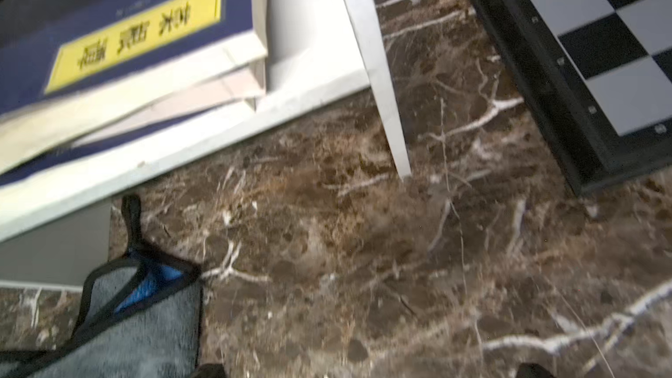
Does the cloth near (84, 369) appear to the left or to the right of the black-and-white checkered board near (656, 27) in the frame?
[A] right
[B] left

[B] left

From the cloth near (84, 369), which vertical direction in the image leads to the black-and-white checkered board near (656, 27)? Choose up or down.
[A] down
[B] up

[B] up

Would a 9.2 cm advance of the gripper leave its fingertips short of the spot where they're even with the black-and-white checkered board near (656, 27)?
[A] No
[B] Yes

[B] Yes

